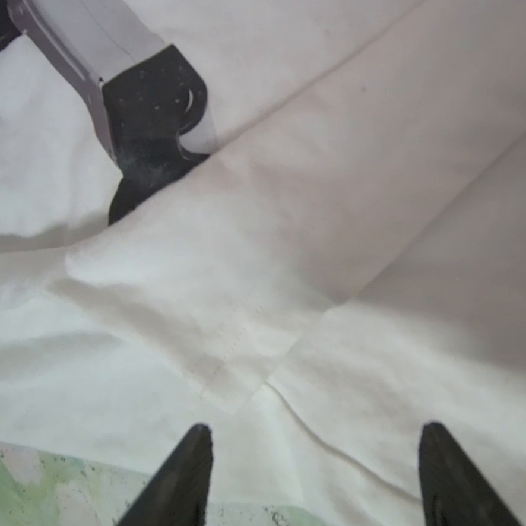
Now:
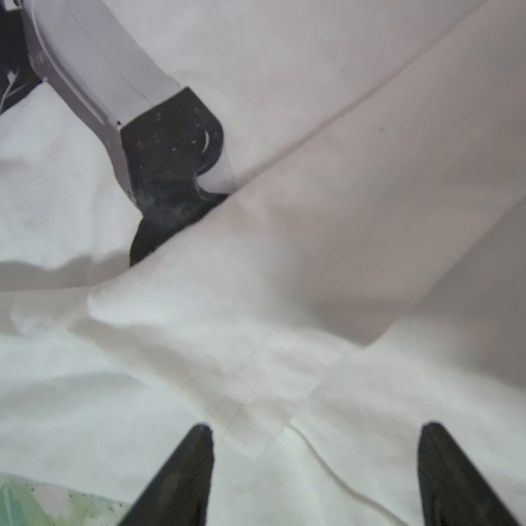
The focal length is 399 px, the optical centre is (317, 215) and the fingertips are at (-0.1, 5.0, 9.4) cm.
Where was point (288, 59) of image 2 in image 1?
[273, 20]
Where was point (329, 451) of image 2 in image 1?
[304, 406]
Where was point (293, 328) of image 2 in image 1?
[273, 286]
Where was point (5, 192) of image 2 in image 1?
out of view
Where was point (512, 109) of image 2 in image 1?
[484, 75]
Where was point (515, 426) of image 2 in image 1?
[479, 380]
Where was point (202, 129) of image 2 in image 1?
[186, 87]
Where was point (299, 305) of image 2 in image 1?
[280, 263]
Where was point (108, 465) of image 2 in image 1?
[81, 425]
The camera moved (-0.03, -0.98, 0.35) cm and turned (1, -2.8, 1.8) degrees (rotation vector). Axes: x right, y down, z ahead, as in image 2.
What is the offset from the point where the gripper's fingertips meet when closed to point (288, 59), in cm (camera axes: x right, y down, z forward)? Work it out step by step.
Same point in image 1: (273, 20)
Lens distortion: small
Without the rotation = (273, 20) rotated by (-1, 2.8, -1.8) degrees = (287, 31)
Shift in y = 31 − 59 = -28 px
Pixels from centre = 31 − 215 = -184 px
Depth = (focal length × move down − pixels from centre × move ahead) ÷ shift = (399 × (-0.98) − (-184) × 0.35) ÷ (-28) = (-391.02 − (-64.4)) ÷ (-28) = -326.62 ÷ (-28) = 11.7 cm
Right of the camera ≈ -0.9 cm
Down from the camera ≈ -4.3 cm
From the fingertips = (right, down, depth) − fingertips = (-0.9, -4.3, 11.7) − (-0.1, 5.0, 9.4) = (-0.8, -9.3, 2.3) cm
Between the fingers? no
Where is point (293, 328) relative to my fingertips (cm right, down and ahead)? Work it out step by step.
Same point in image 1: (273, 286)
Lens distortion: small, but non-square pixels can throw off triangulation
Depth ≈ 13.0 cm
Right of the camera ≈ -0.8 cm
Down from the camera ≈ 3.4 cm
From the fingertips = (right, down, depth) − fingertips = (-0.8, 3.4, 13.0) − (-0.1, 5.0, 9.4) = (-0.7, -1.6, 3.6) cm
Between the fingers? no
